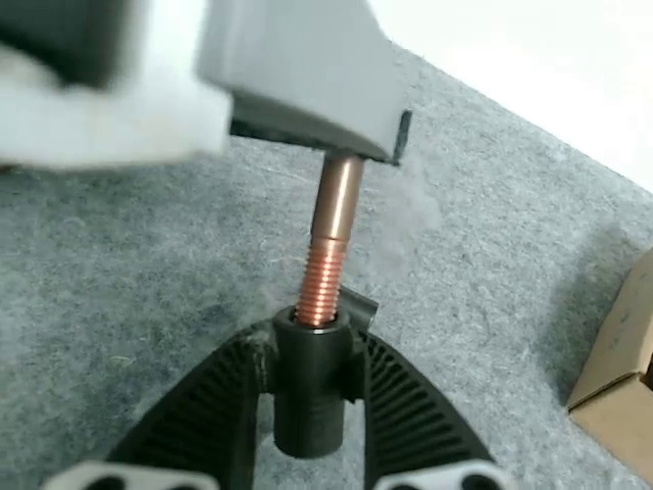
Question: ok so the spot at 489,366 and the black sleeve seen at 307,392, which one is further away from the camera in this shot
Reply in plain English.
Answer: The farther one is the spot at 489,366.

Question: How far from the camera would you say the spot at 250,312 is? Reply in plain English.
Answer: Estimated at 224 millimetres.

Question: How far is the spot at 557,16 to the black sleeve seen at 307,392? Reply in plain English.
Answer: Approximately 397 millimetres.

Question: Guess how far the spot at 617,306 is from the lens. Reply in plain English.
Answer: I'd estimate 284 millimetres.

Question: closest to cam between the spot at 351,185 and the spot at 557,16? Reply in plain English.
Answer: The spot at 351,185.

